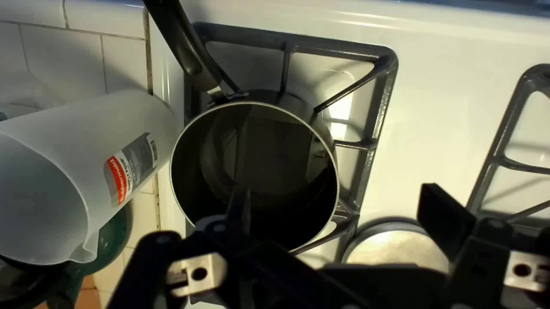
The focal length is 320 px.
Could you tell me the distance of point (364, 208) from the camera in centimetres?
45.9

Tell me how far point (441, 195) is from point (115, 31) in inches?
16.42

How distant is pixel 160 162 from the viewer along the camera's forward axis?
389mm

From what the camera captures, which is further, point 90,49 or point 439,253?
point 439,253

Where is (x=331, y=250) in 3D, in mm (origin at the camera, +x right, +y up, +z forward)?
(85, -149, 499)

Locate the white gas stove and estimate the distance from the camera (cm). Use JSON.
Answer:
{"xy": [434, 107], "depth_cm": 39.3}

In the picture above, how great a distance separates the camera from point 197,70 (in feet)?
0.921

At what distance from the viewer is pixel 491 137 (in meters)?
0.398

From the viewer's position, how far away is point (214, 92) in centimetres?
30.4

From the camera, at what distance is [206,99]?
425mm

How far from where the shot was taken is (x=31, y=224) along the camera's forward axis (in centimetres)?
29.5

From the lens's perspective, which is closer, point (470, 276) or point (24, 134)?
point (470, 276)

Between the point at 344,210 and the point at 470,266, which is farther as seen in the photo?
the point at 344,210

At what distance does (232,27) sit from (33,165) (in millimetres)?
259

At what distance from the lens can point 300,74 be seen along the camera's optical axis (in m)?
0.412

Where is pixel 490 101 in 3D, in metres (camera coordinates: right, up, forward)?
(0.257, 0.067, 0.381)

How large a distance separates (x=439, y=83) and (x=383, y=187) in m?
0.153

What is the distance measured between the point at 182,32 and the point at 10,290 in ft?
1.375
